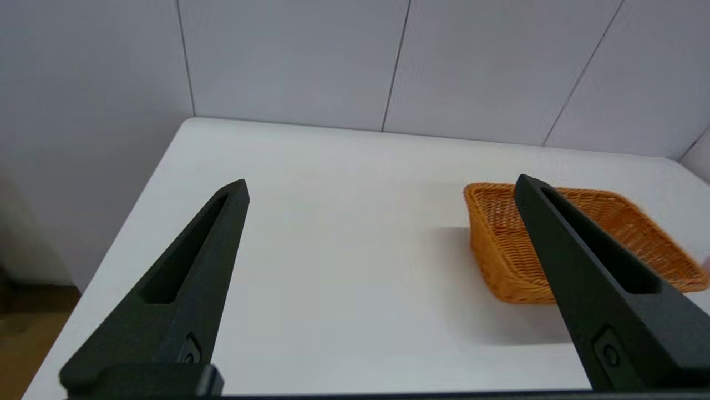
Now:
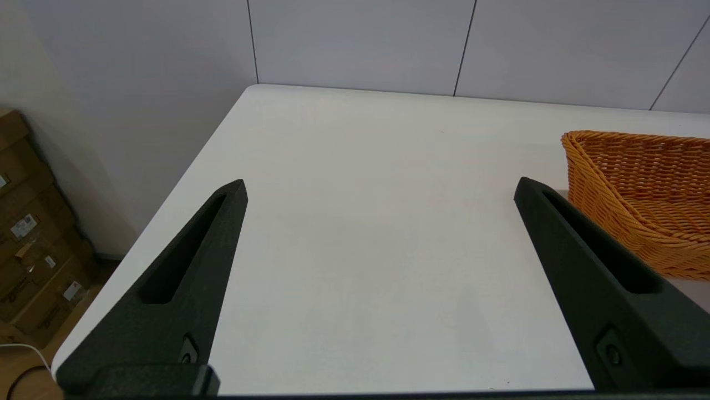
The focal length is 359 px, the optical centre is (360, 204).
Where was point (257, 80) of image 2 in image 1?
[194, 112]
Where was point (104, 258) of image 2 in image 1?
[20, 284]
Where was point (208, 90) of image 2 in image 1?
[142, 122]
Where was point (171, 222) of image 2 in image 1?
[113, 277]
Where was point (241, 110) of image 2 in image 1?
[178, 150]
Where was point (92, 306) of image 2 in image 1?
[36, 374]
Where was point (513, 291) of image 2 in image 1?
[421, 326]
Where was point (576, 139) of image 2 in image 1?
[474, 192]
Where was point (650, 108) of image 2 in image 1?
[543, 143]
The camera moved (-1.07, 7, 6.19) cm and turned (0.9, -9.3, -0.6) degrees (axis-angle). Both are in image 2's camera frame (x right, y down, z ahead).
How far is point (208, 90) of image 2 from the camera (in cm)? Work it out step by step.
Same point in image 1: (142, 122)
Lens distortion: small
Without the rotation = (142, 122) rotated by (-0.9, 9.3, 0.6) degrees = (216, 132)
Disparity in y = 132 - 90 = 42 px
Pixels from centre = 132 - 204 = -72 px
Depth = (focal length · move down - pixels from centre · move ahead) / disparity = (359 · 7 - (-72) · 6.19) / 42 = (2513 - (-445.68)) / 42 = 2958.68 / 42 = 70.4 cm
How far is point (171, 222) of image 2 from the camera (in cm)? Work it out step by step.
Same point in image 1: (113, 277)
Lens distortion: small
Without the rotation = (113, 277) rotated by (-0.9, 9.3, 0.6) degrees = (190, 274)
Disparity in y = 274 - 222 = 52 px
Pixels from centre = 274 - 204 = 70 px
Depth = (focal length · move down - pixels from centre · move ahead) / disparity = (359 · 7 - 70 · 6.19) / 52 = (2513 - 433.3) / 52 = 2079.7 / 52 = 40.0 cm
